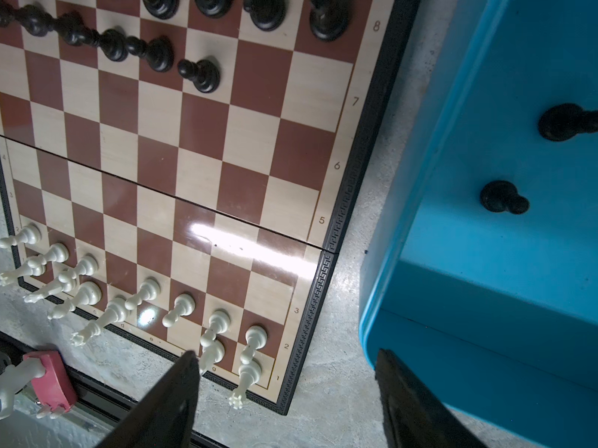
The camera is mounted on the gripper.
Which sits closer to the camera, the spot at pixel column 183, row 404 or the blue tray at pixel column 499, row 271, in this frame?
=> spot at pixel column 183, row 404
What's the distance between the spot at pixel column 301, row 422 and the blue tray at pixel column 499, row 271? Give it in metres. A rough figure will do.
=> 0.19
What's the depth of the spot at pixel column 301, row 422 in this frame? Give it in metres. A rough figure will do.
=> 0.23
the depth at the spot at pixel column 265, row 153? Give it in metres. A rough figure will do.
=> 0.15
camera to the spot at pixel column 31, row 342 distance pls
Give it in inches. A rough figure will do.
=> 11
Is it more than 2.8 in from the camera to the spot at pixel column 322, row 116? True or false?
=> true
